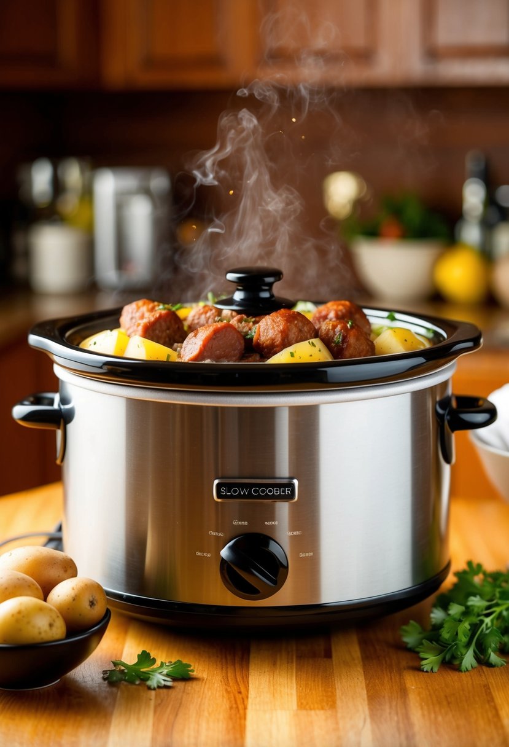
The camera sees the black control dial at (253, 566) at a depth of 105cm.
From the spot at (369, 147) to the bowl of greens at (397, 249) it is 36cm.
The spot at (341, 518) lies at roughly 108cm from the camera.
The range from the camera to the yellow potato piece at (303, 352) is 111cm.
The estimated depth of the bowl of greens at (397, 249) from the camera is 265cm.
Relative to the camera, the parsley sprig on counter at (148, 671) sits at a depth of 104cm.
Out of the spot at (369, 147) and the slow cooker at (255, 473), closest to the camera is the slow cooker at (255, 473).
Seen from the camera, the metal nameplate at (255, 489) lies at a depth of 105cm.
